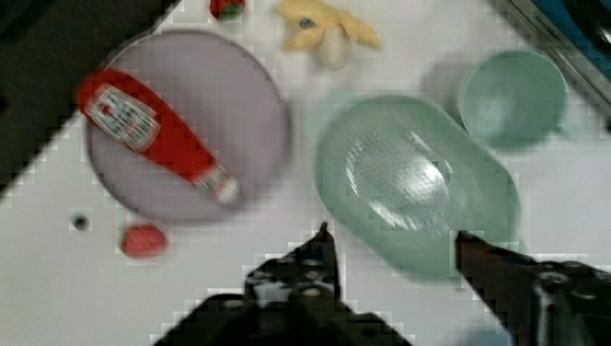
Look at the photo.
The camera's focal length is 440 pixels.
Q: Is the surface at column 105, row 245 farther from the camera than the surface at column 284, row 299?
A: yes
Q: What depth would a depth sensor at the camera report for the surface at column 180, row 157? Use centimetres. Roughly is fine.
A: approximately 53 cm
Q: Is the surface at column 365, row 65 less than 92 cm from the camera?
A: yes
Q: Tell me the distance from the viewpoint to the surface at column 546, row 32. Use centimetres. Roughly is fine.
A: approximately 57 cm
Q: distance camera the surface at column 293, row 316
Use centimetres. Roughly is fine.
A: approximately 11 cm
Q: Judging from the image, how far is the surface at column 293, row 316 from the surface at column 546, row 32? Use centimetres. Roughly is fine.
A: approximately 59 cm
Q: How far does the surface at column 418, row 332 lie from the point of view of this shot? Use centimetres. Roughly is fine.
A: approximately 57 cm
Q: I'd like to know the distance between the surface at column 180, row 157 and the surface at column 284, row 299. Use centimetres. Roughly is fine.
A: approximately 45 cm
